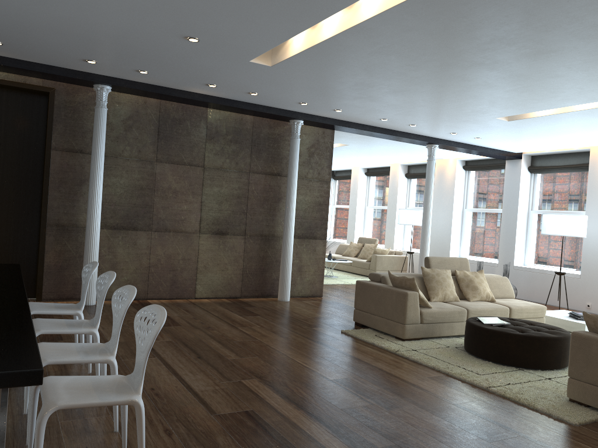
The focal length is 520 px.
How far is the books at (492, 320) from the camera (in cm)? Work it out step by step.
Edge pixels: (481, 322), (508, 322)
Actual size: about 29.3 cm
Apparent size = 508 - 481 = 27 px
Depth = focal length * actual size / apparent size = 520 * 29.3 / 27 = 564.3 cm
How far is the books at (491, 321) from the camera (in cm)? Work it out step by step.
Edge pixels: (477, 317), (510, 324)
Actual size: about 37.3 cm
Apparent size = sqrt((510 - 477)^2 + (324 - 317)^2) = 34 px
Depth = focal length * actual size / apparent size = 520 * 37.3 / 34 = 570.5 cm
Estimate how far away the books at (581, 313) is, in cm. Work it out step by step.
Edge pixels: (570, 311), (590, 314)
Actual size: about 29.4 cm
Apparent size = sqrt((590 - 570)^2 + (314 - 311)^2) = 20 px
Depth = focal length * actual size / apparent size = 520 * 29.4 / 20 = 764.4 cm
